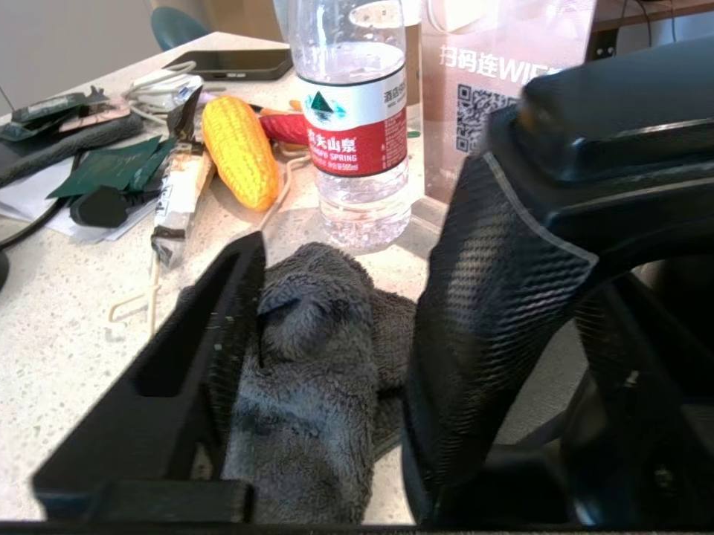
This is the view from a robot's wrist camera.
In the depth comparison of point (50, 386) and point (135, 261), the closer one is point (50, 386).
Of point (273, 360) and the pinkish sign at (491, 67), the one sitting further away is the pinkish sign at (491, 67).
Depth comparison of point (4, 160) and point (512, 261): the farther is point (4, 160).
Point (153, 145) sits 42.8 centimetres from the camera.
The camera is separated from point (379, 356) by 23.4 centimetres.
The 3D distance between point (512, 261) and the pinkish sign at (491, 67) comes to 22.0 centimetres.
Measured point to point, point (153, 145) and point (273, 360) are 29.7 centimetres apart.
